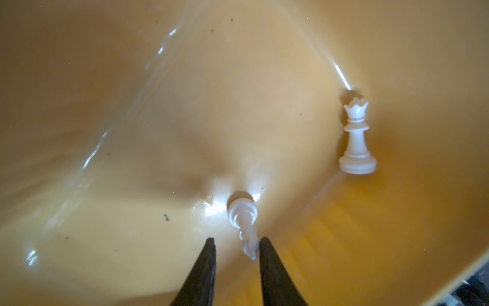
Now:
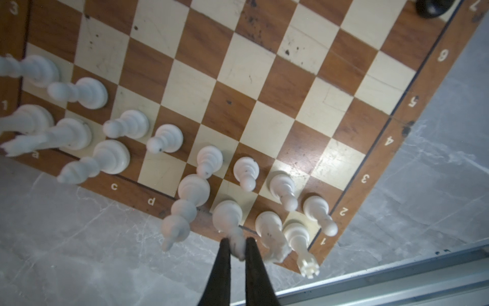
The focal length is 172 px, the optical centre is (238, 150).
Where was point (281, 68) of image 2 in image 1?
out of view
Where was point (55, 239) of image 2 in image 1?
out of view
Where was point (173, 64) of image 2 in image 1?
out of view
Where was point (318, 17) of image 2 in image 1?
out of view
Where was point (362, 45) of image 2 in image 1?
out of view
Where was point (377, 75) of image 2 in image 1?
out of view
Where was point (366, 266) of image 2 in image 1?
out of view
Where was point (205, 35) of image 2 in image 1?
out of view
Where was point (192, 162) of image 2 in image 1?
out of view
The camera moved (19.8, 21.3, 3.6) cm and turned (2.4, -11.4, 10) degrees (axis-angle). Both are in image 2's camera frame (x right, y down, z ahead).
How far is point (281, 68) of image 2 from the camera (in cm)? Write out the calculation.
Same point in image 1: out of view, so can't triangulate
Estimated depth: about 9.7 cm
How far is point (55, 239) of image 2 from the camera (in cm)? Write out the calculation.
Same point in image 1: out of view, so can't triangulate
Estimated depth: about 14.4 cm
